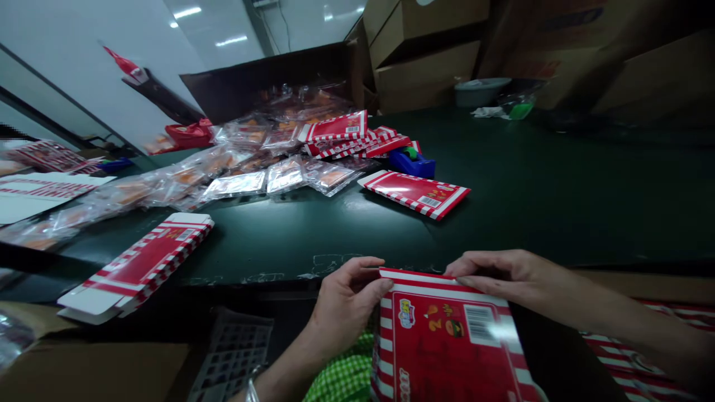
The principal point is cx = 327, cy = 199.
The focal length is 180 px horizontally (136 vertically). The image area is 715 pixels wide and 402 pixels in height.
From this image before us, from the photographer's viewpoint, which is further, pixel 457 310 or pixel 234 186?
pixel 234 186

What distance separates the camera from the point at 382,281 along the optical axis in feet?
0.669

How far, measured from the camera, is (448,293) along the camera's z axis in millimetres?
198

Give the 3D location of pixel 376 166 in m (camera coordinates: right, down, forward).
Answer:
(0.157, -0.143, 0.568)

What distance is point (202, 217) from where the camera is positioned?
47.2cm

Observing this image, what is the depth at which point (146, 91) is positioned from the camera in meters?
1.499

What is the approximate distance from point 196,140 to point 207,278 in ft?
7.369

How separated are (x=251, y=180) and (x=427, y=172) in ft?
1.779

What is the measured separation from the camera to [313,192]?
0.551 m

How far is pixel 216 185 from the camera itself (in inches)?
23.72

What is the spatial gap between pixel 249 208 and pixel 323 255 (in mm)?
314

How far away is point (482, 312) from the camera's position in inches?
7.20

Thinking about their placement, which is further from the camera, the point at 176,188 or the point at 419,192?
the point at 176,188

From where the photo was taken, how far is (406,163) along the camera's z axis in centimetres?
50.3

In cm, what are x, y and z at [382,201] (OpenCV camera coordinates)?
(14.4, 0.5, 46.1)

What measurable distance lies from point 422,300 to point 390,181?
0.346 m

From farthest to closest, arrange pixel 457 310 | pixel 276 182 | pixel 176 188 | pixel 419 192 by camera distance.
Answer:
1. pixel 176 188
2. pixel 276 182
3. pixel 419 192
4. pixel 457 310

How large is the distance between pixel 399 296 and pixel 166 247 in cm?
49.4

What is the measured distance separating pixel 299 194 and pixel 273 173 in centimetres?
13.6

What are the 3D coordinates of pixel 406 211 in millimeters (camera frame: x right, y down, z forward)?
(185, 36, 413)

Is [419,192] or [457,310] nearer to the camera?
[457,310]

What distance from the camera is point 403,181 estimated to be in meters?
0.456

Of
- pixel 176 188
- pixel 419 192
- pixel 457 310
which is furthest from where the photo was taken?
pixel 176 188
